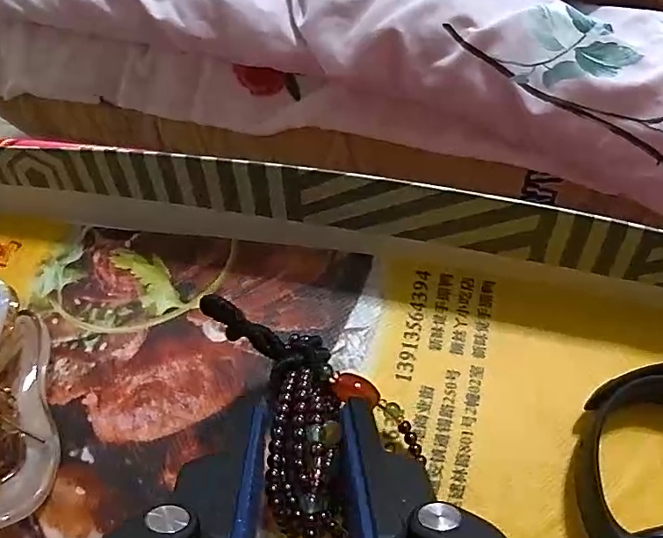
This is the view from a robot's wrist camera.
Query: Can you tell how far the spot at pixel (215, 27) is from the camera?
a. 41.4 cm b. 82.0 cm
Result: a. 41.4 cm
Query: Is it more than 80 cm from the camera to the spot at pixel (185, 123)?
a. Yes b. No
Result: b. No
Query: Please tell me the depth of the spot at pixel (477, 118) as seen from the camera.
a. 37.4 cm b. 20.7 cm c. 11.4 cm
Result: a. 37.4 cm
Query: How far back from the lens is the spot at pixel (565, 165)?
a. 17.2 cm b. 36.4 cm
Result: b. 36.4 cm
